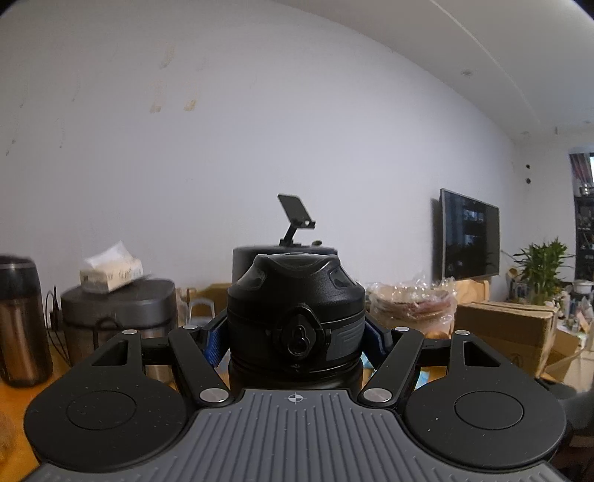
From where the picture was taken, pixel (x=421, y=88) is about 1517 millimeters away.
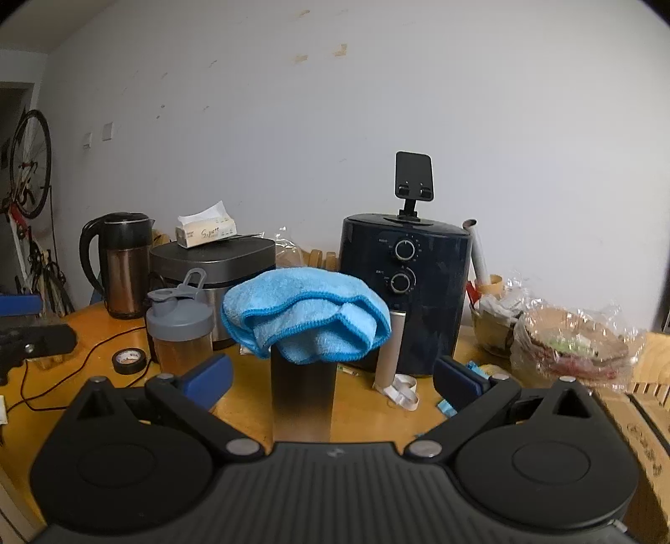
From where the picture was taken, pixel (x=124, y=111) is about 1081 millimeters away.
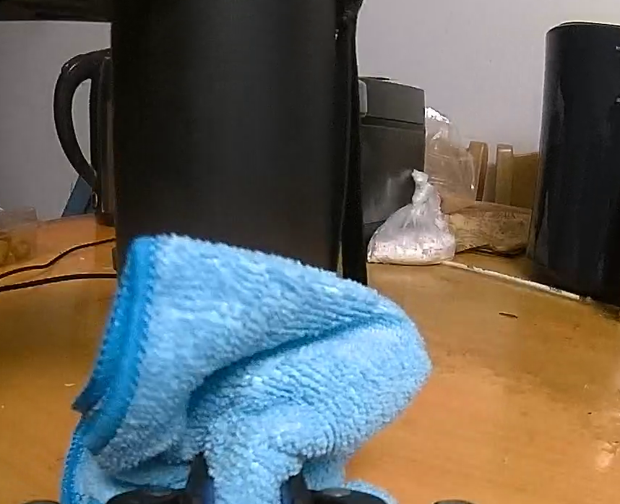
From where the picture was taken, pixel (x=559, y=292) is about 517 millimeters away.
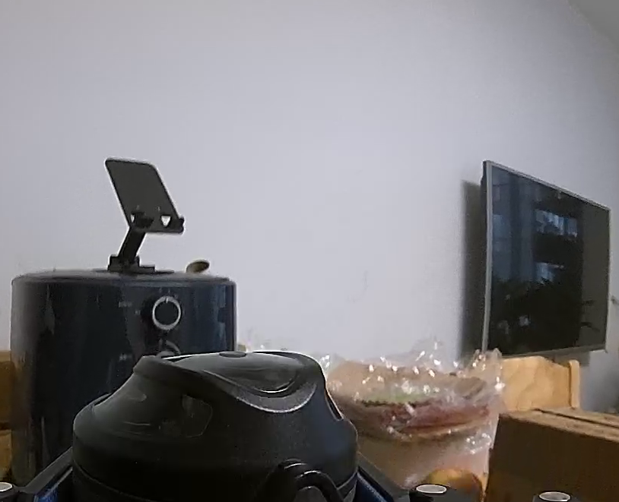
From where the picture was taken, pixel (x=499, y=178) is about 1594 millimeters away.
